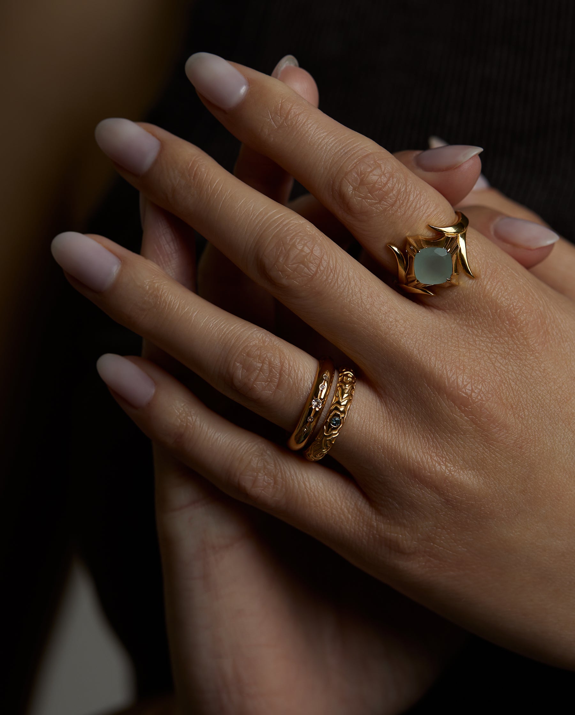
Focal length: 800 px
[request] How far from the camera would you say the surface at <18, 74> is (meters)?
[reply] ~0.201 m
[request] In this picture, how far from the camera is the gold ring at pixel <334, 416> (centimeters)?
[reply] ~16.2 cm
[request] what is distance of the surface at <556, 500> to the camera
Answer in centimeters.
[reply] ~17.0 cm
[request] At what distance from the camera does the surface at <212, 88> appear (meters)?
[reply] ~0.165 m
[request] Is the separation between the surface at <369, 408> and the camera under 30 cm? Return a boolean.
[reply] true
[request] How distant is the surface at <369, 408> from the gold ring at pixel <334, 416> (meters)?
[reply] ~0.008 m
